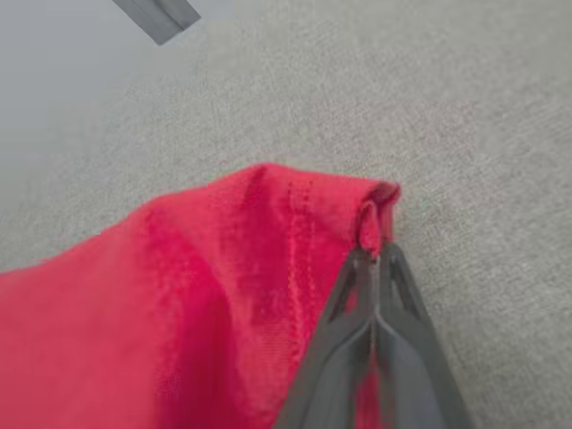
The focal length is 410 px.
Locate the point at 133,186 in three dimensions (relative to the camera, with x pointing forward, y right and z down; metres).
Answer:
(0.202, -0.067, -0.013)

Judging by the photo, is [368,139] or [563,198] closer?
[563,198]

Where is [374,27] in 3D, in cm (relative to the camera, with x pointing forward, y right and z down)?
(17.2, 3.7, -8.0)

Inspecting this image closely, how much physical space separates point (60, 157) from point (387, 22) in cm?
20.1

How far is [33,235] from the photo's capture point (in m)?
0.23

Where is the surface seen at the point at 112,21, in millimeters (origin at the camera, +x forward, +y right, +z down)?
(552, -208, -236)

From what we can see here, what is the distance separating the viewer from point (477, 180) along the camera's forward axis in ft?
0.36

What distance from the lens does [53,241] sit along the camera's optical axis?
214 millimetres

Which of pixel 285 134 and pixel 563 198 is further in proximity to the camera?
pixel 285 134

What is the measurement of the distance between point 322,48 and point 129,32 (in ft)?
1.52

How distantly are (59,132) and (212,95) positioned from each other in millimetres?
133

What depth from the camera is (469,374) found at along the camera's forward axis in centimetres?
8.9

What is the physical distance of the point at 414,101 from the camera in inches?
5.44

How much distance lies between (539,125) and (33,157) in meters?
0.29

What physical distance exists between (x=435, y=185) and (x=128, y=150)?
16.3 cm

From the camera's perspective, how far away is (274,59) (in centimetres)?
20.0

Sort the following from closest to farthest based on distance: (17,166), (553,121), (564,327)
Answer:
1. (564,327)
2. (553,121)
3. (17,166)

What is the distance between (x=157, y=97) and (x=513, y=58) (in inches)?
7.31

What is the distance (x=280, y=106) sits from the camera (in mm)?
176

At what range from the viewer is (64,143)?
0.28 metres

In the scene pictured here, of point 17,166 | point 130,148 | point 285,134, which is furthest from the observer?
point 17,166

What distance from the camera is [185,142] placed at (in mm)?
199

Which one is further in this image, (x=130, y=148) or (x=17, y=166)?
(x=17, y=166)
